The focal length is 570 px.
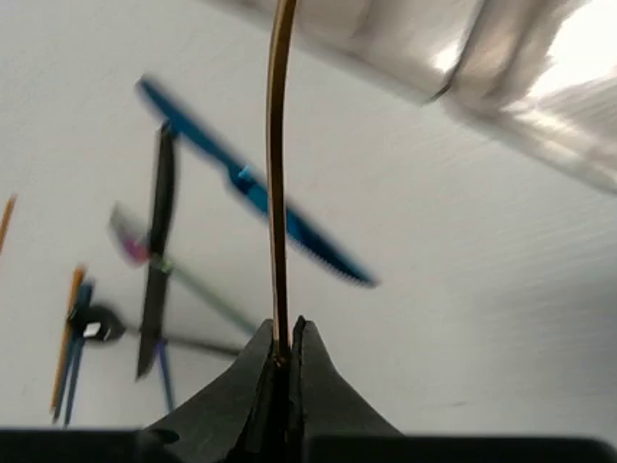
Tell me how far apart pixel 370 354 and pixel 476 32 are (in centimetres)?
18.3

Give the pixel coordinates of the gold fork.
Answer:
[276, 134]

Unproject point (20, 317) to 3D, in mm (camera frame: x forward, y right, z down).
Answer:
(571, -294, 88)

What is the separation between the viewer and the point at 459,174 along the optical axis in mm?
282

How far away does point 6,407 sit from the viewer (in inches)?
25.11

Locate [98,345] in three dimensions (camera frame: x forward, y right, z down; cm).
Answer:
(49.7, -18.7, 10.2)

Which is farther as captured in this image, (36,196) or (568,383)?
(36,196)

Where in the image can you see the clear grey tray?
(601, 48)

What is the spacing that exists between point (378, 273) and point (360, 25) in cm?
13.3

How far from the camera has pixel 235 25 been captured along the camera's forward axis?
1.127 ft

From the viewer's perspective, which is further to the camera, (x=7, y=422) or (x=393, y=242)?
(x=7, y=422)

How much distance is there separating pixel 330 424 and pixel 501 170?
0.713ft

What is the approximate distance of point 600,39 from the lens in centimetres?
23.6

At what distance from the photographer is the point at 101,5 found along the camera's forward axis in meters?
0.41

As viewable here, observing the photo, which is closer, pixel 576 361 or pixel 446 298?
pixel 576 361

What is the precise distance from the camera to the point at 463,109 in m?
0.28

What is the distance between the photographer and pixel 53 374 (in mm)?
557

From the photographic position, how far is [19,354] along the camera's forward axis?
0.59 metres

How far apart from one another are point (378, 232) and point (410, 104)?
7.0 centimetres
